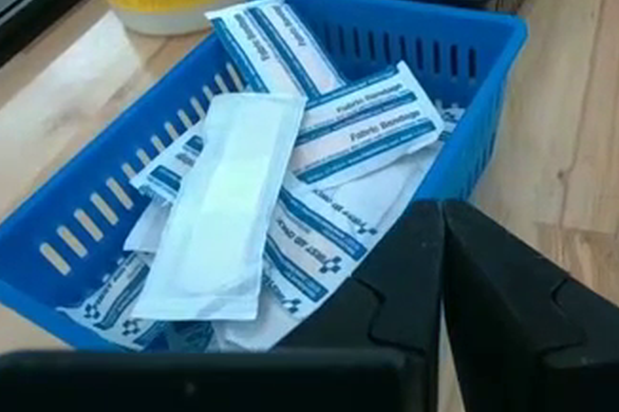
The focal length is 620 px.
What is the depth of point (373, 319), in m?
0.064
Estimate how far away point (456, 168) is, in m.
0.187
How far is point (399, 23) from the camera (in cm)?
23.5
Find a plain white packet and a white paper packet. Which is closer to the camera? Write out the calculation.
Plain white packet: at (202, 281), depth ≈ 18.2 cm
White paper packet: at (371, 124), depth ≈ 22.4 cm
Comparison: 18.2 < 22.4
Closer: plain white packet
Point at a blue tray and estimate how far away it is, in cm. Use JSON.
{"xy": [42, 261], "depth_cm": 19.9}
